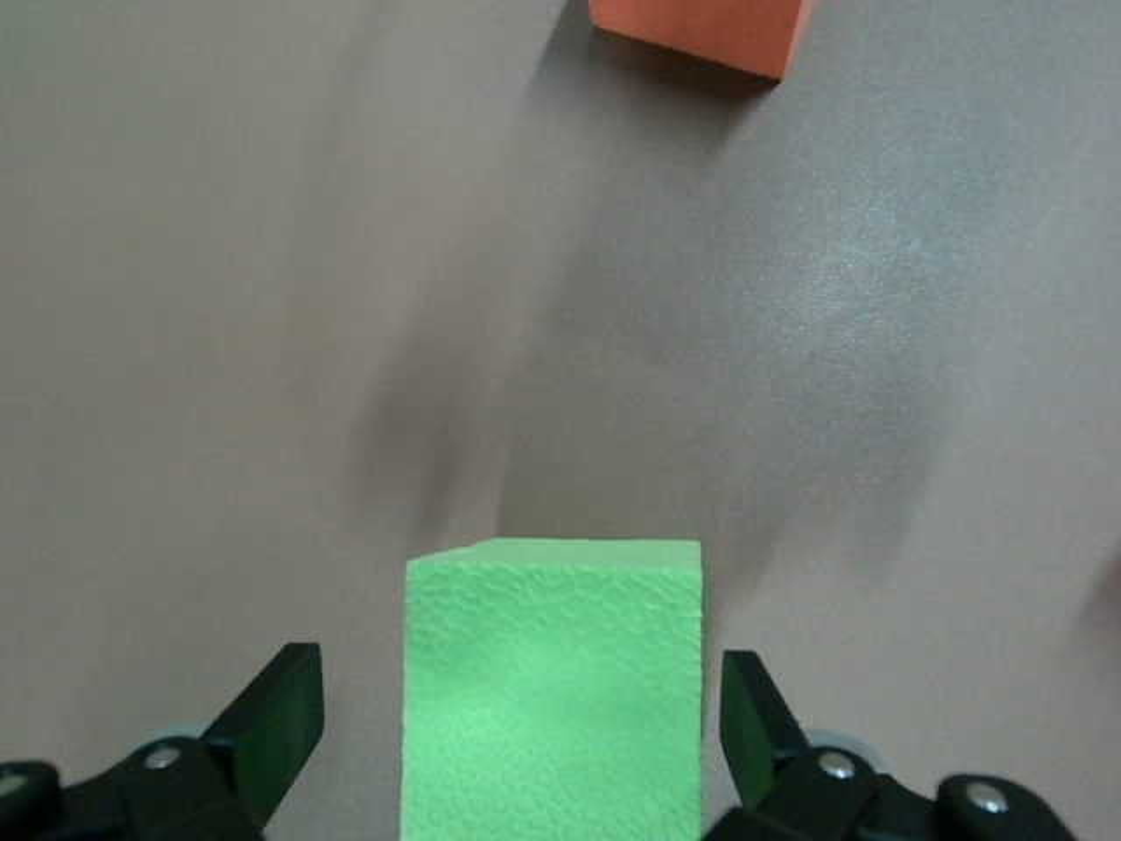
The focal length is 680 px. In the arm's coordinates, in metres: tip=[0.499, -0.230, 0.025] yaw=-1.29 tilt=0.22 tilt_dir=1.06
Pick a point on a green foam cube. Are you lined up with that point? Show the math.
Green foam cube: pixel (556, 684)
Spot straight below the gripper: (523, 684)
Error right in the image ≈ 0.013 m
Error up in the image ≈ 0.009 m
Image right, in the arm's axes = (cos(yaw), sin(yaw)) = (cos(-1.29), sin(-1.29)) = (0.277, -0.961)
Image up, in the arm's axes = (-sin(yaw), cos(yaw)) = (0.961, 0.277)
Move = error right × image right + error up × image up = 0.013 × (0.277, -0.961) + 0.009 × (0.961, 0.277) = (0.012, -0.010) m
Target = tip + move = (0.499, -0.230) + (0.012, -0.010) = (0.511, -0.240) m
Length of the move = √(0.012² + (-0.010)²) = 0.016 m
Lined up (within 0.02 m)? 0.016 < 0.02, so yes
